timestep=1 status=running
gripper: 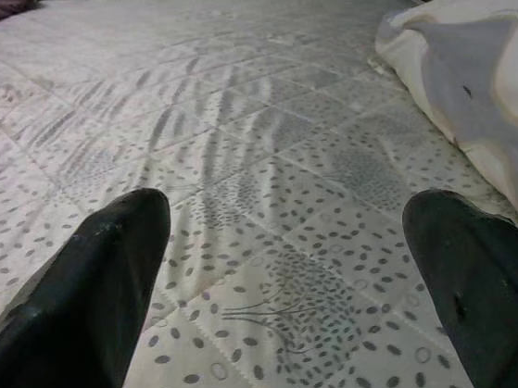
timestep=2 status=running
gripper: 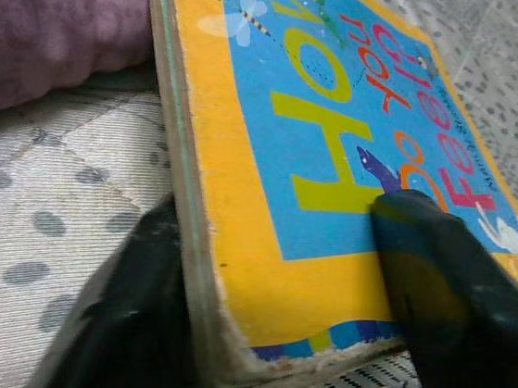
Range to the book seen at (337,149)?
106 millimetres
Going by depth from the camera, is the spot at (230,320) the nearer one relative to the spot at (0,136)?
yep
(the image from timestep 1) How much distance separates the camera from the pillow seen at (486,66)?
370 millimetres
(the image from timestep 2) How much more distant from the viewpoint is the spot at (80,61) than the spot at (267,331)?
29 millimetres
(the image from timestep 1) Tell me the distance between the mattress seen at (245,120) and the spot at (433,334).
338 millimetres
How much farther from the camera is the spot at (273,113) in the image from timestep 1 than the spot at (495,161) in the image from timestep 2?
311 millimetres
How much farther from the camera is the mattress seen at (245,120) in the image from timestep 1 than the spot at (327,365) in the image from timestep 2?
422 millimetres
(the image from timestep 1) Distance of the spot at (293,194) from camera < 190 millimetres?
nope
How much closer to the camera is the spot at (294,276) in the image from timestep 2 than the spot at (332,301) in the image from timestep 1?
191 millimetres
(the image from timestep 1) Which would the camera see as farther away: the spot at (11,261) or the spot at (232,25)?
the spot at (232,25)
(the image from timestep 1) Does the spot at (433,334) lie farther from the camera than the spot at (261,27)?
nope
